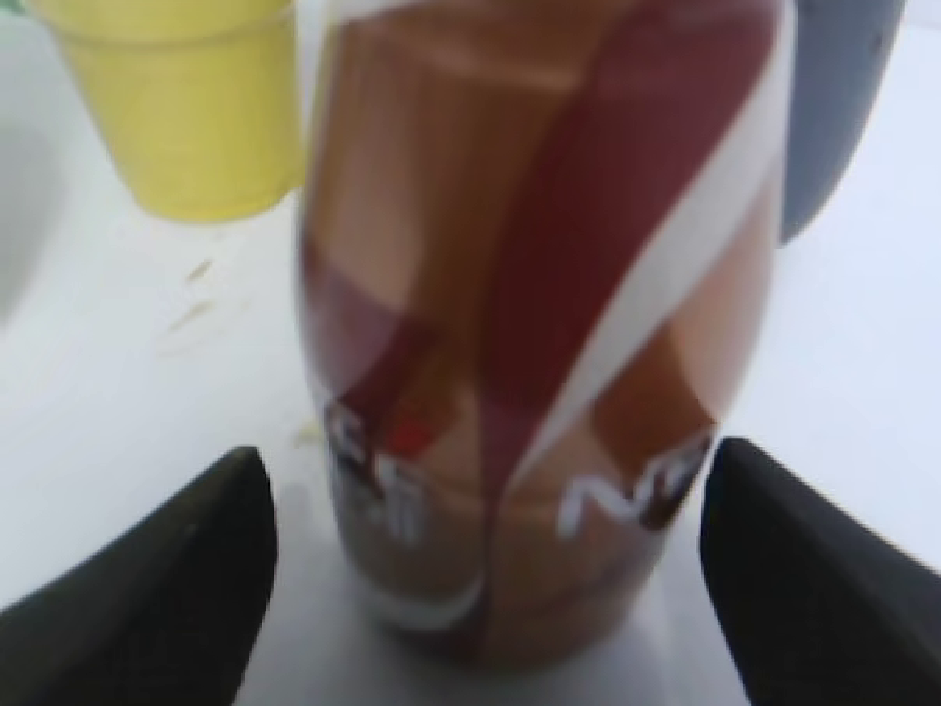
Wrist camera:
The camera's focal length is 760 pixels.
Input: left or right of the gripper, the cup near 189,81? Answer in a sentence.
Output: In this image, the cup near 189,81 sits on the gripper's left.
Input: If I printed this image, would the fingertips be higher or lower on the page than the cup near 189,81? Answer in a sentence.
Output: In the image, the fingertips appear lower than the cup near 189,81.
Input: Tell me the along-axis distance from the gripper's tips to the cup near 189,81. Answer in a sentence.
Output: Ignoring sideways offset, the cup near 189,81 is ahead of the fingertips along the approach axis by 76 mm.
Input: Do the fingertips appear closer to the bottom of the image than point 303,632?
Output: No.
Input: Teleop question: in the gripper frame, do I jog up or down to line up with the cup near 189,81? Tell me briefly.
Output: It's up in the gripper's frame.
